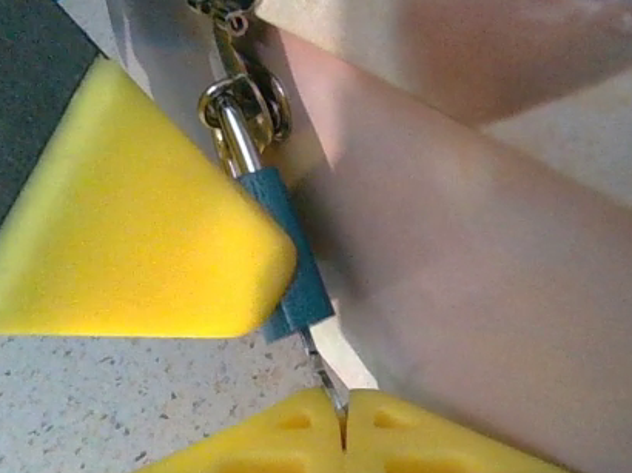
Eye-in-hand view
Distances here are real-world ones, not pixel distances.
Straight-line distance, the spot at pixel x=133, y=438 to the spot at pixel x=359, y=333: 14 centimetres.
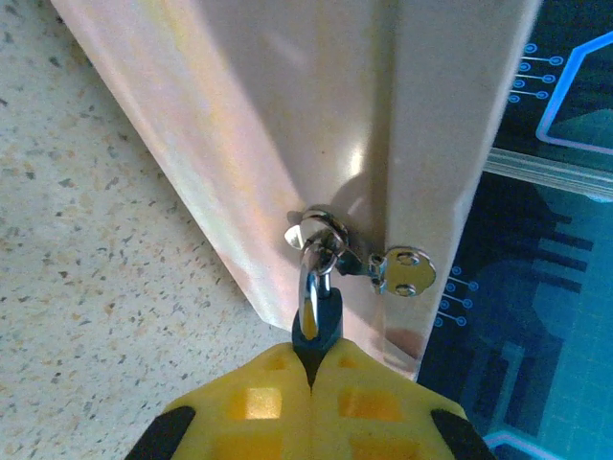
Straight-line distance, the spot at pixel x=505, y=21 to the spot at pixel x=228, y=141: 6 centimetres.
